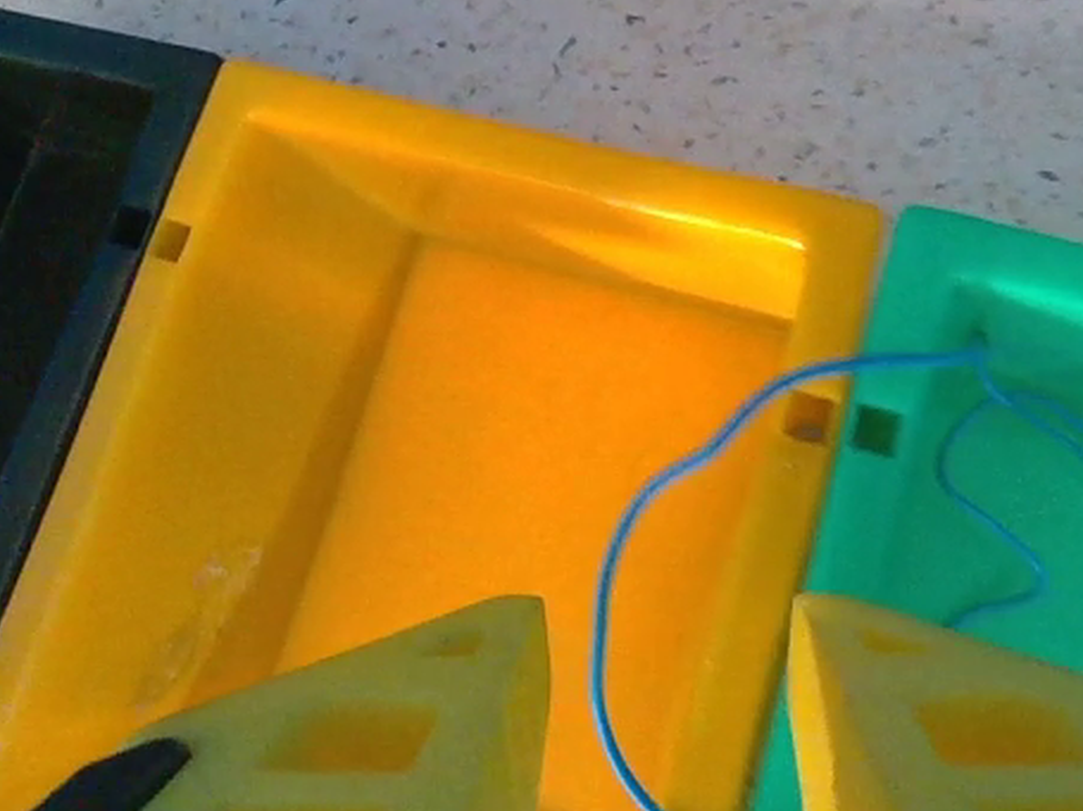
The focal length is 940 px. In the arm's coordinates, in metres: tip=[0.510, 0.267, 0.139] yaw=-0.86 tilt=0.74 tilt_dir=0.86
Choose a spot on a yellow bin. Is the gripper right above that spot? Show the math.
Yellow bin: pixel (415, 343)
Where the gripper would land: (707, 612)
Gap right in the picture ≈ -0.077 m
Gap up in the picture ≈ 0.058 m
Picture right, in the arm's axes = (cos(yaw), sin(yaw)) = (cos(-0.86), sin(-0.86)) = (0.652, -0.758)
Picture up, in the arm's axes = (-sin(yaw), cos(yaw)) = (0.758, 0.652)
Move = gap right · picture right + gap up · picture up = -0.077 · (0.652, -0.758) + 0.058 · (0.758, 0.652) = (-0.006, 0.096) m
Target = tip + move = (0.510, 0.267) + (-0.006, 0.096) = (0.504, 0.363) m
Length of the move = √((-0.006)² + 0.096²) = 0.096 m
Lined up (within 0.02 m)? 0.096 ≥ 0.02, so no
